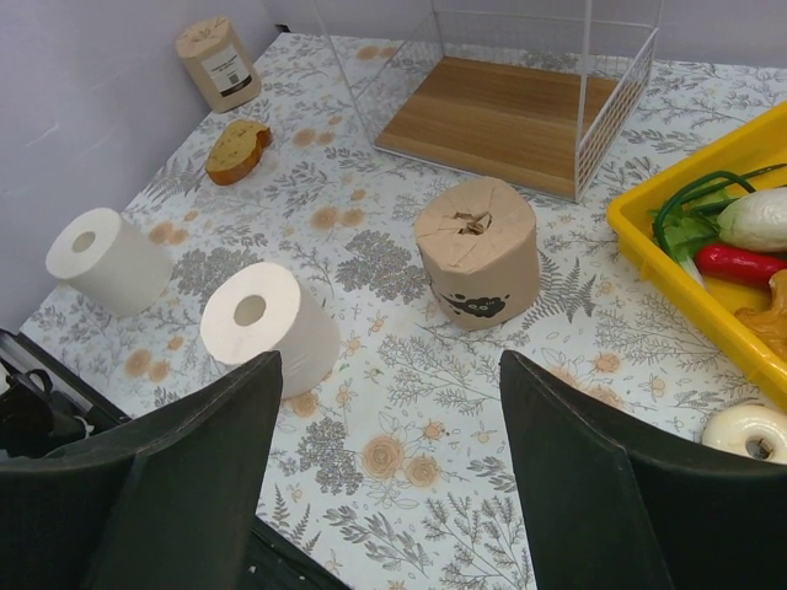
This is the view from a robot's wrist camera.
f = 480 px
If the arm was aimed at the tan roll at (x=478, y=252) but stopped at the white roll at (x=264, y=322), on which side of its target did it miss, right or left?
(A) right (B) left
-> B
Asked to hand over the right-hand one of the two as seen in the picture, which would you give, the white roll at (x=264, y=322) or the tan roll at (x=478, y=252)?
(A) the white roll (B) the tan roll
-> B
